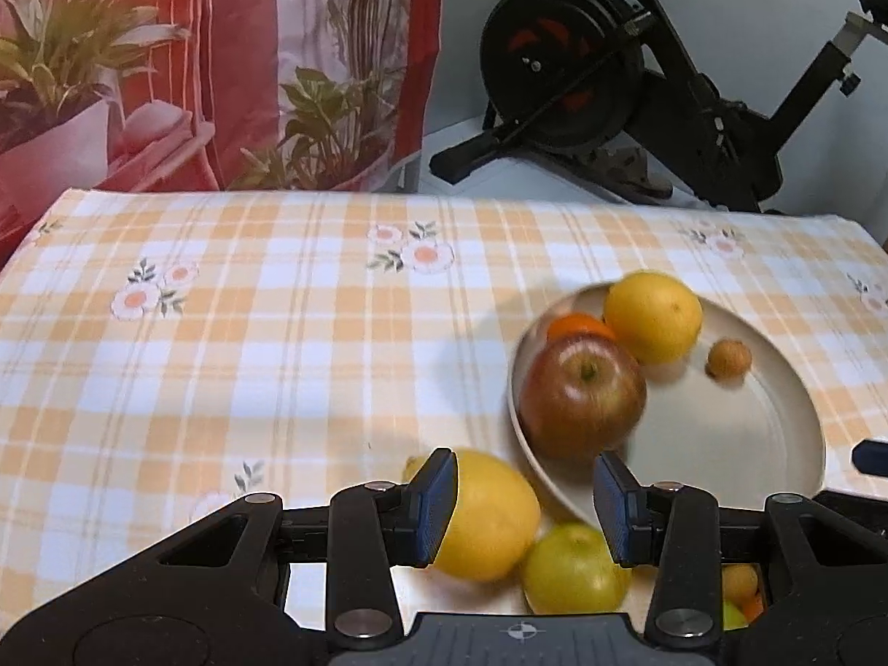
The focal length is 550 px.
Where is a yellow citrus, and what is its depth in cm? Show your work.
Pixel: (653, 318)
Edge pixels: (620, 281), (689, 350)
Span in pixels = sqrt((689 - 620)^2 + (350 - 281)^2) = 98 px
Real span: about 5.9 cm
Distance = focal length * real span / span in pixels = 550 * 5.9 / 98 = 33.1 cm
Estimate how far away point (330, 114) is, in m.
0.753
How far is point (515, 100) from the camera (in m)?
1.386
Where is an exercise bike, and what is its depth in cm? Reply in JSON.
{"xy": [652, 59], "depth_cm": 118.3}
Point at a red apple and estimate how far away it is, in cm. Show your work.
Pixel: (582, 398)
Edge pixels: (522, 422), (639, 367)
Span in pixels = sqrt((639 - 522)^2 + (422 - 367)^2) = 129 px
Real span: about 6.3 cm
Distance = focal length * real span / span in pixels = 550 * 6.3 / 129 = 26.9 cm
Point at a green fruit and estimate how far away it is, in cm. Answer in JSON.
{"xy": [571, 570], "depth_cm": 20.4}
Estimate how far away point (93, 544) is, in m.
0.194
